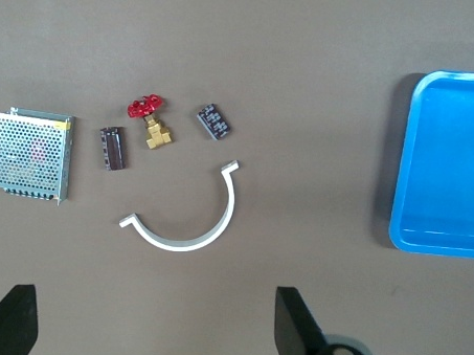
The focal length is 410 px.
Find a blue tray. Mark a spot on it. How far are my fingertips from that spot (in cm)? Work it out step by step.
Where the fingertips would meet: pixel (155, 308), depth ~ 16.4 cm
Blue tray: pixel (453, 198), depth ~ 60.6 cm
Forward = object depth - fingertip depth = 60.6 - 16.4 = 44.2 cm
Right of the fingertips ~ 42.1 cm
Down from the fingertips ~ 0.3 cm
Total distance = sqrt(forward**2 + right**2 + down**2) = sqrt(44.2**2 + 42.1**2 + 0.3**2) = 61.0 cm
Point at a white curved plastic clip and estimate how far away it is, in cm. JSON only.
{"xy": [176, 245], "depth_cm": 62.3}
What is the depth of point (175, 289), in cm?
65.2
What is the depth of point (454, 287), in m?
0.632
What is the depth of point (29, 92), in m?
0.608
